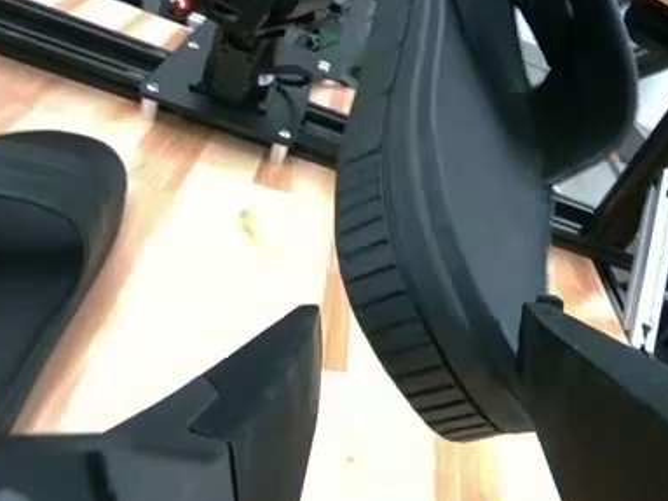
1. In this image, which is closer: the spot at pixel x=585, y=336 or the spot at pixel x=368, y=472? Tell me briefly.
Should be the spot at pixel x=585, y=336.
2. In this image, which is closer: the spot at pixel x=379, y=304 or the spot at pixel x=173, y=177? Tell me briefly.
Should be the spot at pixel x=379, y=304.
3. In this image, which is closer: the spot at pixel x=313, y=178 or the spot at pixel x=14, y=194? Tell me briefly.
Should be the spot at pixel x=14, y=194.
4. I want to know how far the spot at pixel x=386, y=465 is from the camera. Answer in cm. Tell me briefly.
Estimated at 29.0 centimetres.
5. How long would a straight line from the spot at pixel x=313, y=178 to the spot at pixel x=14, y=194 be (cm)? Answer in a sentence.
It's about 25.1 centimetres.
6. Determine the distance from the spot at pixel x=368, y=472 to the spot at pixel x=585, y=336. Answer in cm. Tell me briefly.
approx 22.1 centimetres
